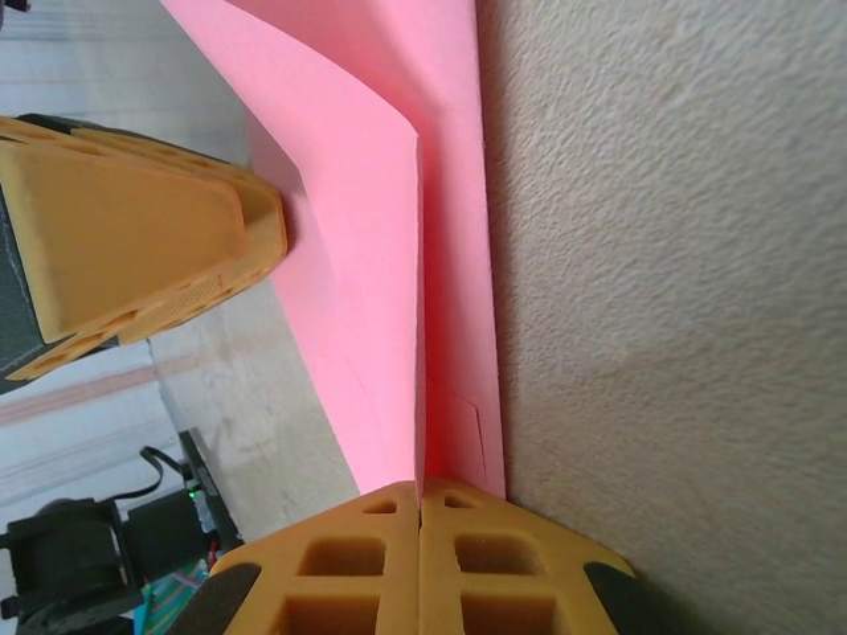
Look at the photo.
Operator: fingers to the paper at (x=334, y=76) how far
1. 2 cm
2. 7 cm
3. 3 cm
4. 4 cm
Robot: 2
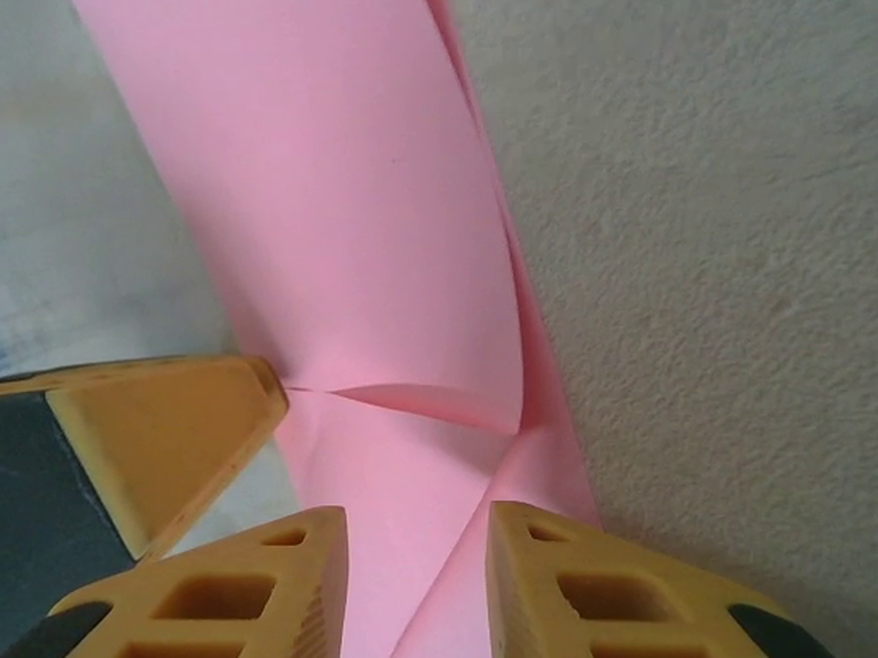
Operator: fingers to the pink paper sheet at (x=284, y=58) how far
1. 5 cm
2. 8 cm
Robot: 2
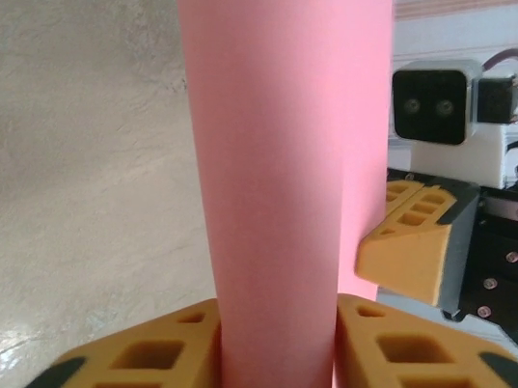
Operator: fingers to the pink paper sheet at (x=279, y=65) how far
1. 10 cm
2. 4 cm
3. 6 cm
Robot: 3
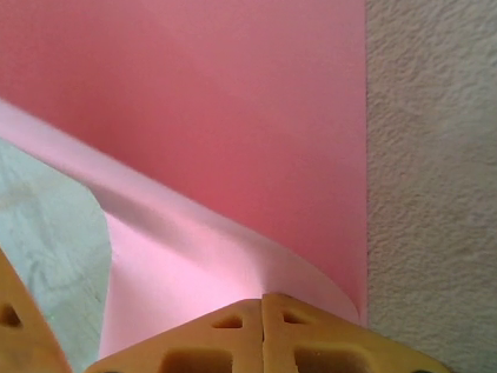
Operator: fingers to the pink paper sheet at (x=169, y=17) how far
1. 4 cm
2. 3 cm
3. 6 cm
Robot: 3
